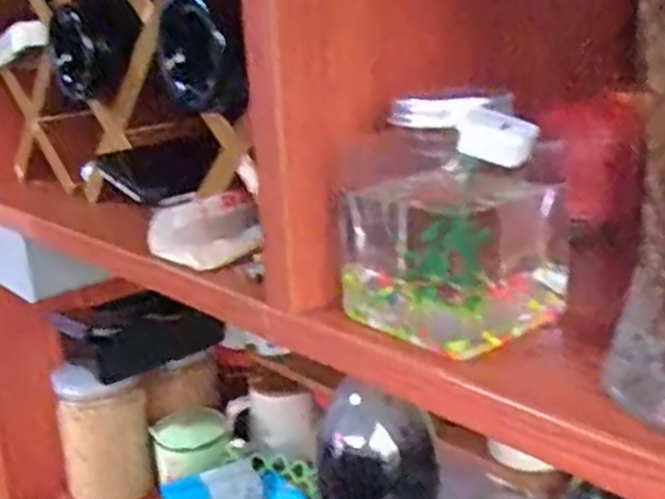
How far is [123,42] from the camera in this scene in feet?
1.752

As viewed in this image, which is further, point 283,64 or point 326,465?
point 326,465

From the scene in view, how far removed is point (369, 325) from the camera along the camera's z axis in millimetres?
362

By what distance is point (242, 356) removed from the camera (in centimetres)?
89.3

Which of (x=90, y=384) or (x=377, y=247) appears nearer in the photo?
(x=377, y=247)

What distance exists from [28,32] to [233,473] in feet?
1.531

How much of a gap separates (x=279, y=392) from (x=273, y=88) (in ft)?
1.934

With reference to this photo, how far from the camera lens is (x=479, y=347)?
1.075 feet

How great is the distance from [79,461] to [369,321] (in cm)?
60.5

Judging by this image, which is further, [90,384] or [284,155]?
[90,384]

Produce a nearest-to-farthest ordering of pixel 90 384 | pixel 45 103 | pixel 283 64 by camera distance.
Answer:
pixel 283 64 < pixel 45 103 < pixel 90 384

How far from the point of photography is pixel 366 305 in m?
0.376

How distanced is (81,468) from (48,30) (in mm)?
489

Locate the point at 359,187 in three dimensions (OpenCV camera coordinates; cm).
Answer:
(1.3, -3.1, 37.6)

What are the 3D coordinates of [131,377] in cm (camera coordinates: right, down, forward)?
(-22.2, 14.1, 83.7)

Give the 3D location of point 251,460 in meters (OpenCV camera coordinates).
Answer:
(-0.086, 0.224, 0.809)

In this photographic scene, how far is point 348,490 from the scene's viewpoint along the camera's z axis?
0.541 metres

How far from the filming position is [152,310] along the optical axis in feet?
2.800

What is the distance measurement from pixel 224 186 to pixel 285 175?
5.01 inches

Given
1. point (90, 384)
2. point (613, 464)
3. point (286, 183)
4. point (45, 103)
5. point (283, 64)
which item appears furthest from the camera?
point (90, 384)

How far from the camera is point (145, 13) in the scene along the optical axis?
1.688 feet

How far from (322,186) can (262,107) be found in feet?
0.158

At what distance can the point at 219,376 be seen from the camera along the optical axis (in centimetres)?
89.5
